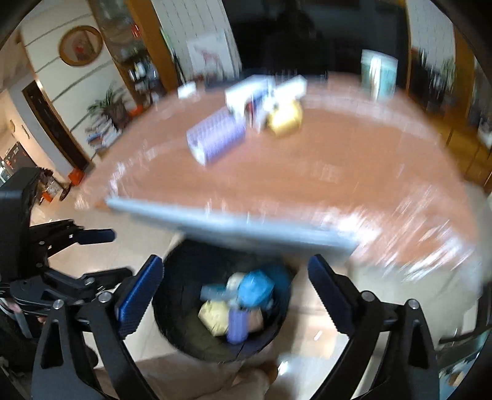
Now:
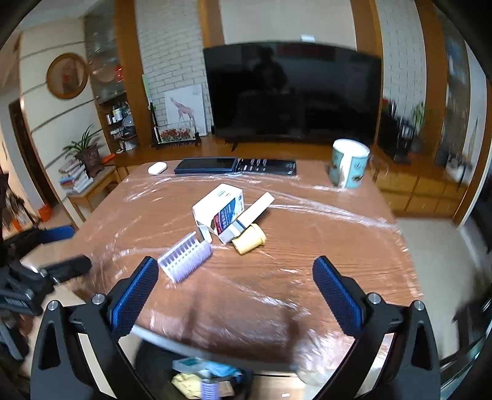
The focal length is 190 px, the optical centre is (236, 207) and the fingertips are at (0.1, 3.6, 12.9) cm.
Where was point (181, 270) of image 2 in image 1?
[212, 145]
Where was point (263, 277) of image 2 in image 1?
[301, 156]
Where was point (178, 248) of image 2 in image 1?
[208, 120]
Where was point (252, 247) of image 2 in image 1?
[288, 126]
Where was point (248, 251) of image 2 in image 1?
[283, 133]
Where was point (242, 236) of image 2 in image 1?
[277, 112]
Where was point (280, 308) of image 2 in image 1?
[322, 183]
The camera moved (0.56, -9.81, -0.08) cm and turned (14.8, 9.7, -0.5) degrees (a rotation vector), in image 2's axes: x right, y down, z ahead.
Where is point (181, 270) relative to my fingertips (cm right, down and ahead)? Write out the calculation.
Match in image 1: (212, 145)
Lens distortion: too large to triangulate
Depth ≈ 23.4 cm
Right of the camera ≈ -7.3 cm
Down from the camera ≈ 8.3 cm
Offset = (right, down, depth) - fingertips = (-7.3, 8.3, 23.4) - (0.1, 3.6, 12.9) = (-7.4, 4.7, 10.5) cm
If I closed now, would that point be between the fingertips? no
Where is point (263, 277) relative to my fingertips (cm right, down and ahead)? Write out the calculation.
Match in image 1: (301, 156)
Lens distortion: too large to triangulate
Depth ≈ 24.3 cm
Right of the camera ≈ 3.6 cm
Down from the camera ≈ 9.5 cm
Offset = (right, down, depth) - fingertips = (3.6, 9.5, 24.3) - (0.1, 3.6, 12.9) = (3.5, 5.9, 11.4) cm
If I closed now, would that point be between the fingertips? no
